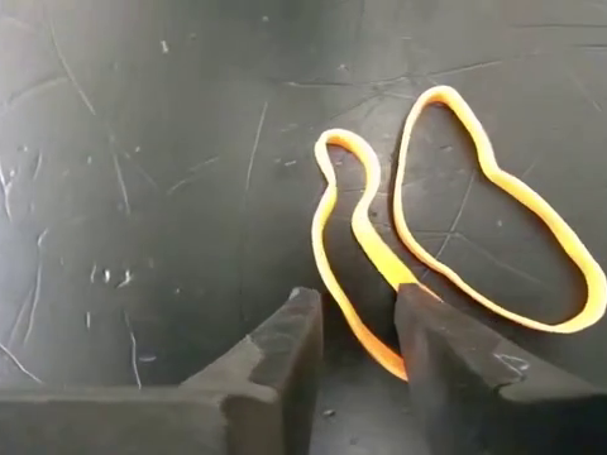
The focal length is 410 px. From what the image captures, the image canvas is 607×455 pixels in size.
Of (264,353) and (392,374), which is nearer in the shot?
(264,353)

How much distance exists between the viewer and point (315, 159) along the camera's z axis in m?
0.10

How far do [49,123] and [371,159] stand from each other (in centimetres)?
7.6

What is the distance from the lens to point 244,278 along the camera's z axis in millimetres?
96

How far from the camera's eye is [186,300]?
97mm

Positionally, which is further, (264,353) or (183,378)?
(183,378)

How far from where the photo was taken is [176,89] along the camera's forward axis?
98 millimetres

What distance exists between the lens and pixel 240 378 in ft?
0.20

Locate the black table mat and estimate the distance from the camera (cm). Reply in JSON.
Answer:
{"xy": [105, 151], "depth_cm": 9.9}

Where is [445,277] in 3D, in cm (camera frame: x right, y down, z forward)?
(3.3, 1.2, 9.3)

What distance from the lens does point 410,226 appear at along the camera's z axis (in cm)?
9.4

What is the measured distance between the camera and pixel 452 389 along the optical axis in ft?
0.23

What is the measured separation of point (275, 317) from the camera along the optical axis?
84mm

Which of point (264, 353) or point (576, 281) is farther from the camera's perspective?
point (576, 281)

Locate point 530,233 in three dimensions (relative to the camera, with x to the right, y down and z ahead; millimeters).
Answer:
(53, 1, 93)

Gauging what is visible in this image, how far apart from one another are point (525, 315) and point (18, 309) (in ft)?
0.39

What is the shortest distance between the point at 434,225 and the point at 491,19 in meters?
0.05

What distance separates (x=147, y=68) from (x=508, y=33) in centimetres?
8.6
